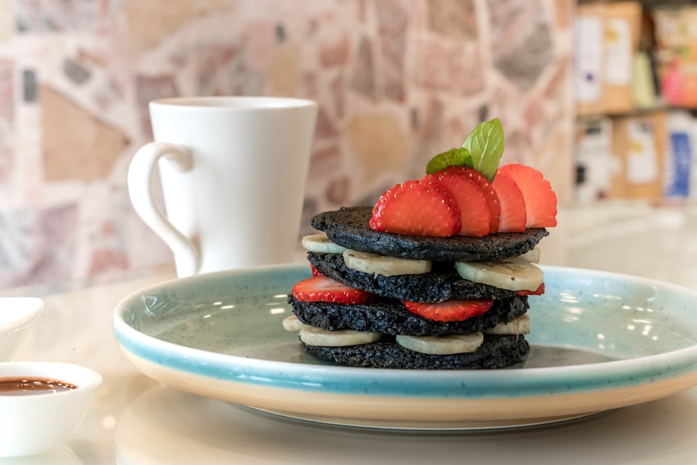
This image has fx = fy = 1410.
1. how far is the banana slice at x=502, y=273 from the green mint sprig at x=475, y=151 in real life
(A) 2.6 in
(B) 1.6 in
A
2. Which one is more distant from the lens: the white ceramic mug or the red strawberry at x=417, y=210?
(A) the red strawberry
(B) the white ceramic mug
B
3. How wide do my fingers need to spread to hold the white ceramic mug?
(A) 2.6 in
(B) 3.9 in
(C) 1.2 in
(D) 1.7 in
B
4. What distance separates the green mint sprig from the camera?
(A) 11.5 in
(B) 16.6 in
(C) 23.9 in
C
